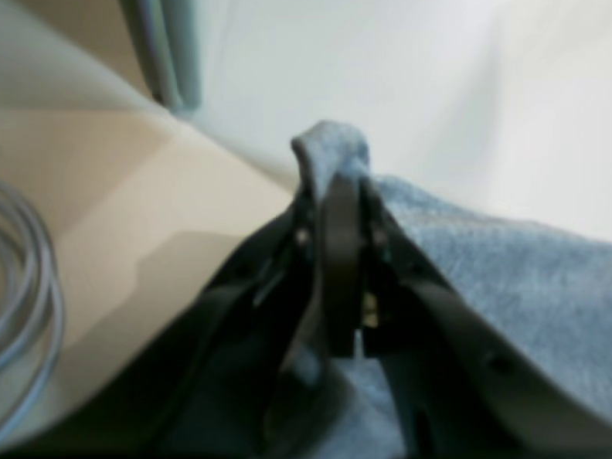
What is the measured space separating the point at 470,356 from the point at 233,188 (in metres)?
0.175

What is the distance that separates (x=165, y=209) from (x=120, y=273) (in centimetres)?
3.7

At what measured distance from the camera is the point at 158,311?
20.2 centimetres

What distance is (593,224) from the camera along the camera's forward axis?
0.233m

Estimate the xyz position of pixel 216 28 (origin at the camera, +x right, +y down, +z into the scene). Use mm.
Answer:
(-45, -103, 219)

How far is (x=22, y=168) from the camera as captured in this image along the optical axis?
8.47 inches

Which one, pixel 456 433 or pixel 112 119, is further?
pixel 112 119

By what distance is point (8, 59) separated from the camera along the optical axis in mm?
230

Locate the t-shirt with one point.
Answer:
(603,317)

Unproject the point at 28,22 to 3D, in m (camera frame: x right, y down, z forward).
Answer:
(-0.151, -0.113, 0.236)

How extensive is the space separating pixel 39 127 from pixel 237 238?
11.6cm

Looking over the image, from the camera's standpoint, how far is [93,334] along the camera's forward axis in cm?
19.7

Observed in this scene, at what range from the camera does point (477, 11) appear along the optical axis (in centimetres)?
26.0

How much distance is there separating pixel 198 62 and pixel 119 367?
14.4 cm

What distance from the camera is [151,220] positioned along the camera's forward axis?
21.4 cm

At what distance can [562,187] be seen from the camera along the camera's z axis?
0.237 metres

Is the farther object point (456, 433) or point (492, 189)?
point (492, 189)
